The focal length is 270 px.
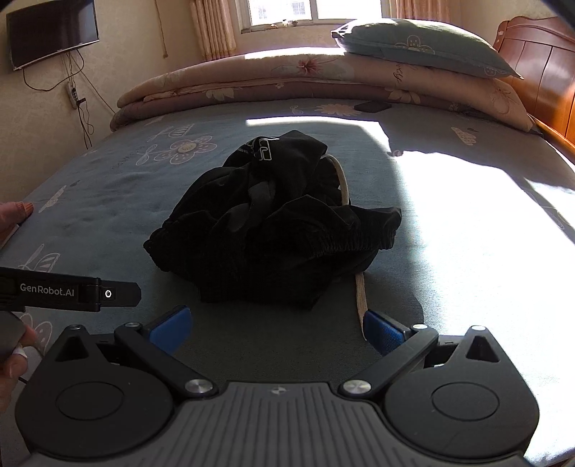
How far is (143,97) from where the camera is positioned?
108.0cm

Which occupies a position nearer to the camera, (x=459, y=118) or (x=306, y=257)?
(x=306, y=257)

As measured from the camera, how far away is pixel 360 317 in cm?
24.7

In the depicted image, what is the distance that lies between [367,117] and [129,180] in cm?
66.2

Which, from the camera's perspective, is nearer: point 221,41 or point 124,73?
point 124,73

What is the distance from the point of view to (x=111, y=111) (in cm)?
153.9

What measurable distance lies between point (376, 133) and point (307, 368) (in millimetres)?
567

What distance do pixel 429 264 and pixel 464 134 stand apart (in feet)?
1.850

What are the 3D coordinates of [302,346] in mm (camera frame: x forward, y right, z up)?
(237, 20, -91)

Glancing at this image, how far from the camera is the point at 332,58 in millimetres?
784

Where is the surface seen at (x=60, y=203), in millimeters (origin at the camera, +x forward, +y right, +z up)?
(561, -619, 127)

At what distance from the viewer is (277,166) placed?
0.291 m

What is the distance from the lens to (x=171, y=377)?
2.35 inches

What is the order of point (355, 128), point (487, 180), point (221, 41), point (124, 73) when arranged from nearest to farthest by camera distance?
point (487, 180) < point (355, 128) < point (124, 73) < point (221, 41)

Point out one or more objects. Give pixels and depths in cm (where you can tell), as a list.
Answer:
- folded floral quilt (288,79): 88.9 cm
- wooden headboard (546,65)
- cream drawstring (360,298): 26.4 cm
- blue pillow (424,45): 62.4 cm

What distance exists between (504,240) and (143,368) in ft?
1.423

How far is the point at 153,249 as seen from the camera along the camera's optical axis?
27.1 centimetres

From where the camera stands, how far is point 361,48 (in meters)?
0.719
